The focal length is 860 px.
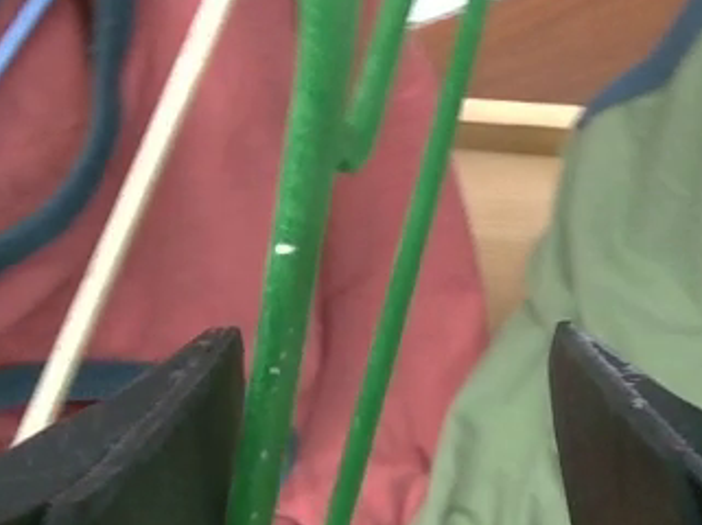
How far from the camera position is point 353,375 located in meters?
0.456

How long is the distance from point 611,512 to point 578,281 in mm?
283

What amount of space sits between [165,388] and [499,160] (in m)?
0.486

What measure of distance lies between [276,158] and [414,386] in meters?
0.173

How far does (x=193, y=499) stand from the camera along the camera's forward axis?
116 mm

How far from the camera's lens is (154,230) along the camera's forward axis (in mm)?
338

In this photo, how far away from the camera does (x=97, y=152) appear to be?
293 mm

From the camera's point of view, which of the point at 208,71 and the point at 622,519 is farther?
the point at 208,71

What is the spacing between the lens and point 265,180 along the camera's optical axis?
1.154 ft

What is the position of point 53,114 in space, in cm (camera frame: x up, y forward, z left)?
(4.9, 29.1, 9.9)

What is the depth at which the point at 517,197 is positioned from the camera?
0.566 m

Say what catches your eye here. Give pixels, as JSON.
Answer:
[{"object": "thin dark-green hanger", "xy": [309, 143]}]

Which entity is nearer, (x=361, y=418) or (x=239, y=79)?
(x=239, y=79)

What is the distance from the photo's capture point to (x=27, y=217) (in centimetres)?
28.3

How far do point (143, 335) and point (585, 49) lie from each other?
39.1cm

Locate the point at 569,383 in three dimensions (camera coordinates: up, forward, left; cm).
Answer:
(-1.8, 13.0, -3.3)

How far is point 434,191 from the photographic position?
0.415 metres

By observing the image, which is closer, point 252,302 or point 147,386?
point 147,386
